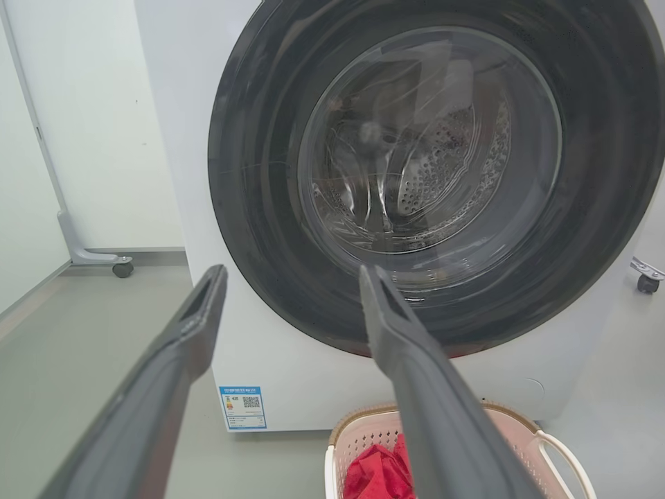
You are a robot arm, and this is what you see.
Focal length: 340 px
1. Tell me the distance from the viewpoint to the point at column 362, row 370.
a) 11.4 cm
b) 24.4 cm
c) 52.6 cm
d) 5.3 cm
c
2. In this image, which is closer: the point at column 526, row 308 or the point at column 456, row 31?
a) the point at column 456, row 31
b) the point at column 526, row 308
a
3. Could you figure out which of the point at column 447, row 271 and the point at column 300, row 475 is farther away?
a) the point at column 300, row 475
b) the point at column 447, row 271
a
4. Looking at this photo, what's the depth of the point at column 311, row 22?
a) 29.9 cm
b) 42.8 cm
a
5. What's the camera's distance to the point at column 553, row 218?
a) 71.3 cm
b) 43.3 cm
b
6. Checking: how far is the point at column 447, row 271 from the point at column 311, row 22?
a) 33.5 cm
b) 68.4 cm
a
